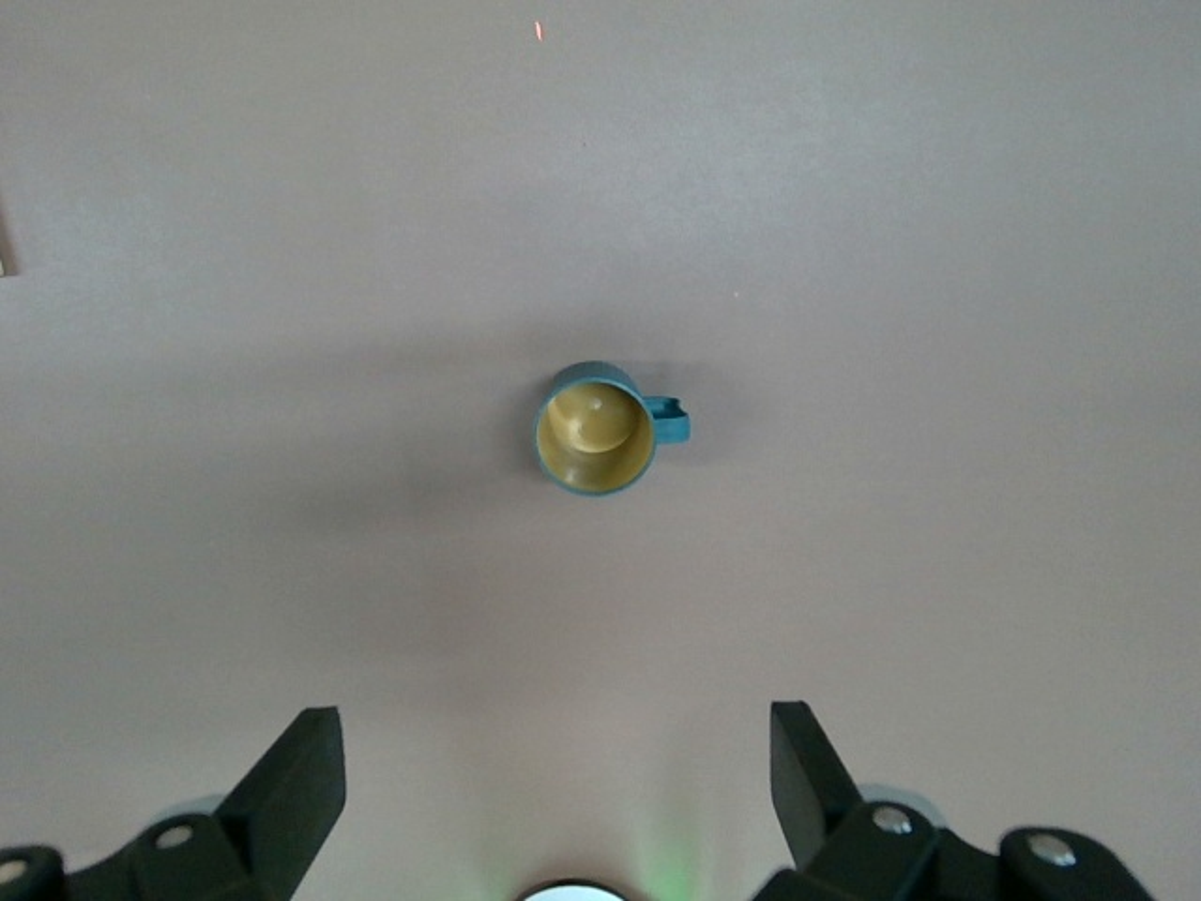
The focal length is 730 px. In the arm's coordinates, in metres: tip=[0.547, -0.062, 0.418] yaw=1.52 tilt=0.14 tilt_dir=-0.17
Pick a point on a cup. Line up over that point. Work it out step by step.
Cup: at (597, 430)
Going straight down, the gripper lands at: (594, 394)
Gap right in the picture ≈ 0.001 m
Gap up in the picture ≈ -0.029 m
Picture right, in the arm's axes = (cos(yaw), sin(yaw)) = (cos(1.52), sin(1.52)) = (0.051, 0.999)
Picture up, in the arm's axes = (-sin(yaw), cos(yaw)) = (-0.999, 0.051)
Move = gap right × picture right + gap up × picture up = 0.001 × (0.051, 0.999) + (-0.029) × (-0.999, 0.051) = (0.029, 0.000) m
Goal = tip + move = (0.547, -0.062) + (0.029, 0.000) = (0.576, -0.062) m
Length of the move = √(0.029² + 0.000²) = 0.029 m
Already lined up (within 0.02 m)? 0.029 ≥ 0.02, so no
